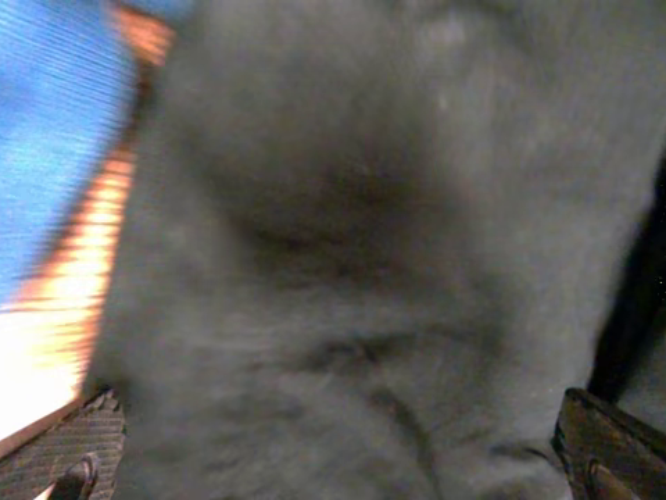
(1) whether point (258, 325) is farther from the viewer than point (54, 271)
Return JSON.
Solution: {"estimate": true}
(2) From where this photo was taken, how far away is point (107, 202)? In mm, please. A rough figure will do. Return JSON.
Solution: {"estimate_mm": 105}
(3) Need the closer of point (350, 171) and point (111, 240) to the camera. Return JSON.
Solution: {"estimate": "point (111, 240)"}
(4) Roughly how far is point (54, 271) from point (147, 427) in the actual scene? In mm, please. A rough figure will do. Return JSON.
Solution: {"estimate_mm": 52}
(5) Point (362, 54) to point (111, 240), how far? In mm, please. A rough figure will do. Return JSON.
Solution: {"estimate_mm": 82}
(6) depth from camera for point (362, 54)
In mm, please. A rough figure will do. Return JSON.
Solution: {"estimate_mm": 125}
